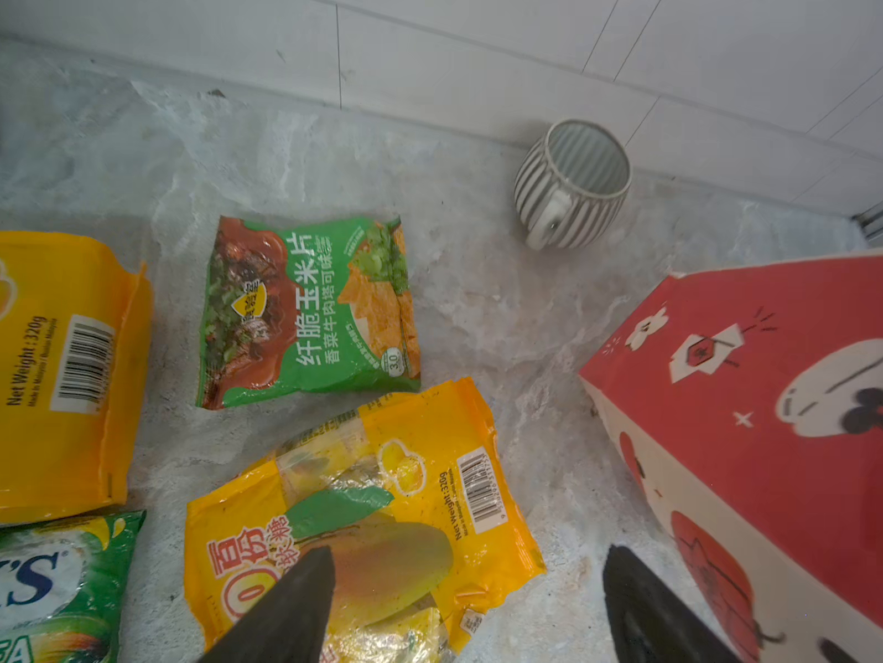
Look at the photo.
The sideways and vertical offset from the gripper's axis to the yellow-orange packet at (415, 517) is 3.0 cm left and 9.4 cm down.
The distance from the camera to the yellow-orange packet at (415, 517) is 22.1 cm.
